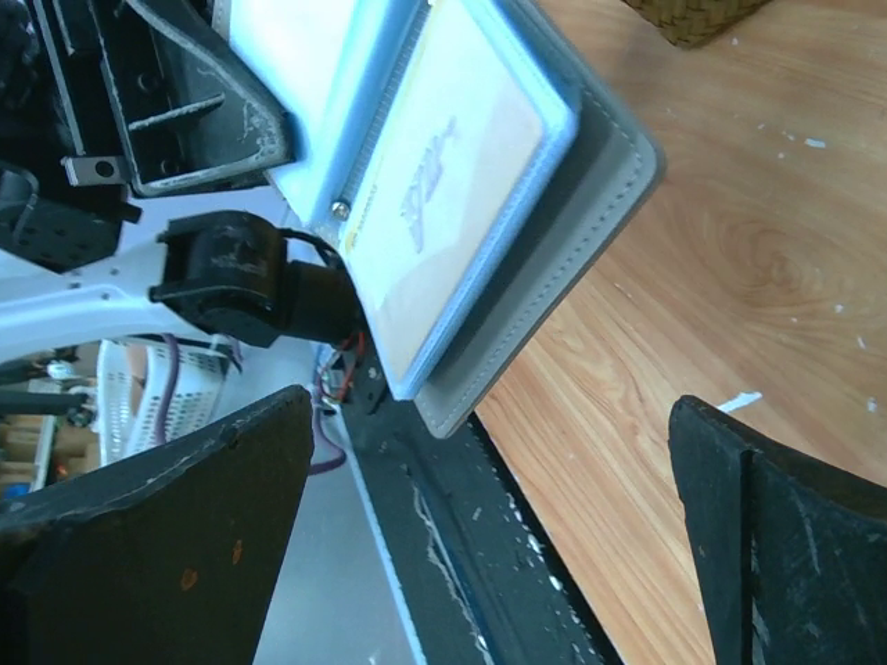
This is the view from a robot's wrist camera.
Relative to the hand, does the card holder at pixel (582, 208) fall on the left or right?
Right.
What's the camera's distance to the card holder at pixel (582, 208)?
11.8 cm.
